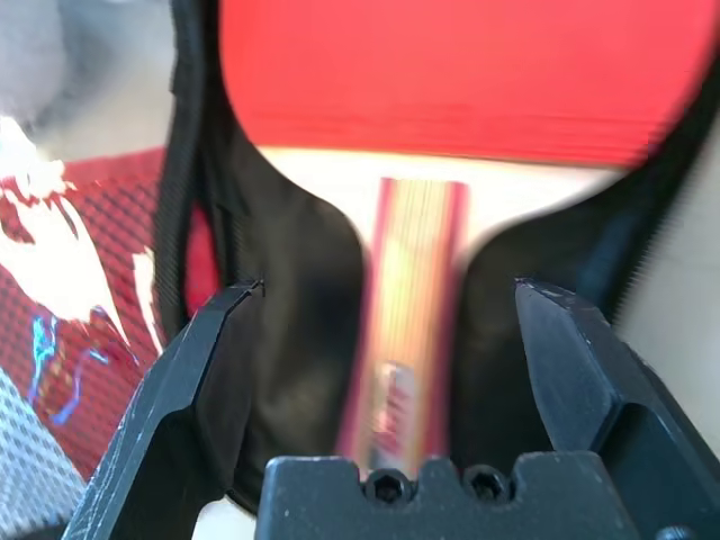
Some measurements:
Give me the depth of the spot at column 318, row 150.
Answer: 6.0 in
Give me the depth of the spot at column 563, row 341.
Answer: 4.0 in
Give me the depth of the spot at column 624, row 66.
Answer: 5.5 in
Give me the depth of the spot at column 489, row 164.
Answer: 5.7 in
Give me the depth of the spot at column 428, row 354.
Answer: 5.5 in
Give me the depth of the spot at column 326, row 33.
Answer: 6.3 in
